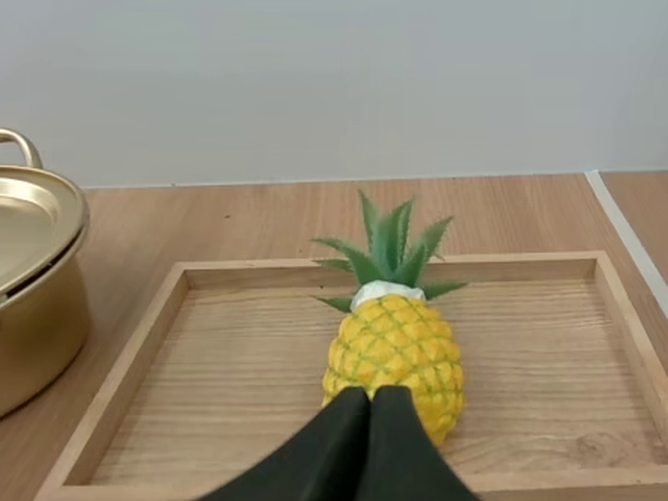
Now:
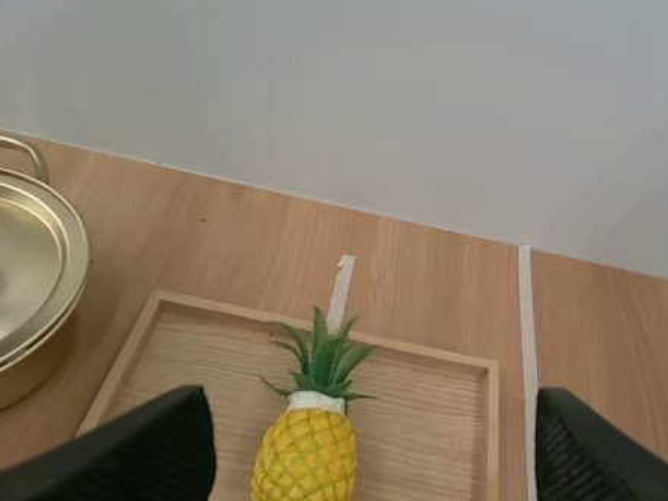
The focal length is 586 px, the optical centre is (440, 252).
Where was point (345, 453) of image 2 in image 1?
[440, 333]
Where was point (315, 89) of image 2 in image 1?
[315, 33]
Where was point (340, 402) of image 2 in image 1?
[419, 293]
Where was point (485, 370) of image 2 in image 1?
[592, 263]
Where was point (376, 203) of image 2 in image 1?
[413, 164]
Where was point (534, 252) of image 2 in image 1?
[604, 173]
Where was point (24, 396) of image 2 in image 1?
[30, 400]
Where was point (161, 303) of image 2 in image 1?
[185, 274]
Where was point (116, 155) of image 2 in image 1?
[128, 187]
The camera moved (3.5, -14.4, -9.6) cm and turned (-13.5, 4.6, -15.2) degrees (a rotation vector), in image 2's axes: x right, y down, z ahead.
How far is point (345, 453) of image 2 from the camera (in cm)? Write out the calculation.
Match in image 1: (440, 333)
Lens distortion: small
Corrected for the turn = (440, 333) rotated by (13.5, -4.6, 15.2) degrees = (390, 187)
Parallax in y = 187 − 453 = -266 px
Pixels from centre = 187 − 252 = -65 px
Depth = (focal length × move down − pixels from centre × move ahead) ÷ parallax = (586 × (-14.4) − (-65) × (-9.6)) ÷ (-266) = (-8438.4 − 624) ÷ (-266) = -9062.4 ÷ (-266) = 34.1 cm
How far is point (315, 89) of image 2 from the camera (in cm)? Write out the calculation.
Match in image 1: (315, 33)
Lens distortion: small
Corrected for the turn = (315, 33) rotated by (13.5, -4.6, 15.2) degrees = (337, -185)
Parallax in y = -185 − 89 = -274 px
Pixels from centre = -185 − 252 = -437 px
Depth = (focal length × move down − pixels from centre × move ahead) ÷ parallax = (586 × (-14.4) − (-437) × (-9.6)) ÷ (-274) = (-8438.4 − 4195.2) ÷ (-274) = -12633.6 ÷ (-274) = 46.1 cm
